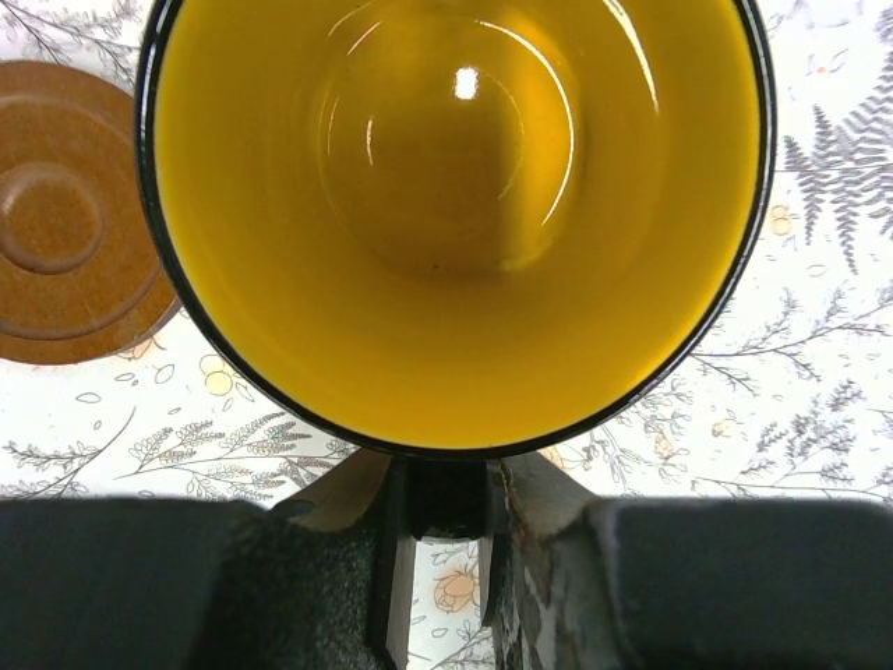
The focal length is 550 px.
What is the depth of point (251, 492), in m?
0.225
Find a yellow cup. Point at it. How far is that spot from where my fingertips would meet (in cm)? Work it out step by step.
Where the fingertips would meet: at (448, 409), depth ≈ 14.9 cm
Yellow cup: at (454, 222), depth ≈ 15.3 cm
Forward = object depth - fingertip depth = 15.3 - 14.9 = 0.4 cm
Right of the fingertips ≈ 0.1 cm
Down from the fingertips ≈ -5.2 cm
Total distance = √(forward² + right² + down²) = √(0.4² + 0.1² + (-5.2)²) = 5.2 cm
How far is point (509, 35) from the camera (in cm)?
14.0
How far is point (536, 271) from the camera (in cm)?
13.4
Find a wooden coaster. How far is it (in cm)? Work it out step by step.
Position in the image: (85, 286)
Opposite edges: (87, 74), (87, 359)
Size in the image = 359 - 74 = 285 px
Real size ≈ 10.3 cm
Distance = focal length × real size / size in the image = 550 × 10.3 / 285 = 19.9 cm
